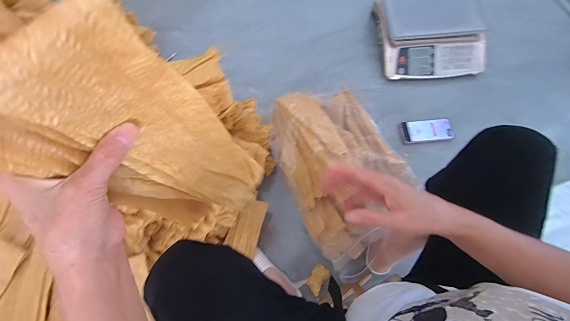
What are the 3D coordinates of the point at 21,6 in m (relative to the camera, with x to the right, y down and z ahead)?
(-0.675, -0.395, 0.710)

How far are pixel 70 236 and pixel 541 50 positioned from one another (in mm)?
1381

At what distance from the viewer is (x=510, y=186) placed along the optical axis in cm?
48.9

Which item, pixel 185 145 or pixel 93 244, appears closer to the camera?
pixel 93 244

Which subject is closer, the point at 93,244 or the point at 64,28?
the point at 64,28

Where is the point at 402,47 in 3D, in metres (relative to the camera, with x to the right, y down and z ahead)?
(0.385, -0.371, 0.907)

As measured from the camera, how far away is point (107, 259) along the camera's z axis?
225mm

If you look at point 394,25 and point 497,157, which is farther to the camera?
point 394,25

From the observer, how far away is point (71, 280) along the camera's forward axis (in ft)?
0.658

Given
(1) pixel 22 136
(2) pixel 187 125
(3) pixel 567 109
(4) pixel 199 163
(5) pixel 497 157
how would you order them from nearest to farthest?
1. (1) pixel 22 136
2. (2) pixel 187 125
3. (4) pixel 199 163
4. (5) pixel 497 157
5. (3) pixel 567 109

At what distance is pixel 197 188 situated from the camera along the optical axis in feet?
1.050

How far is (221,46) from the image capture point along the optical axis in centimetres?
101.1

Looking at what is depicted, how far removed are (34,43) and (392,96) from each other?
952mm

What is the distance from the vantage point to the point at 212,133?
282 millimetres

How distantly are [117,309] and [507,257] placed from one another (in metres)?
0.398

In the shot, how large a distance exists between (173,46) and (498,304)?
3.626ft

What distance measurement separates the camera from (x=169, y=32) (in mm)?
1043

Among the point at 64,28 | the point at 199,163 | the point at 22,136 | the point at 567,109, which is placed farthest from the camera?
the point at 567,109

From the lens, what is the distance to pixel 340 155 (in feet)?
2.030

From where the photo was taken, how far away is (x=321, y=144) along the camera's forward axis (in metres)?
0.662

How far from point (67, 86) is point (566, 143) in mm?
1305

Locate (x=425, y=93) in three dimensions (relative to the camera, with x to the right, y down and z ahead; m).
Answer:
(0.484, -0.232, 0.954)

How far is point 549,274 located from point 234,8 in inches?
46.62
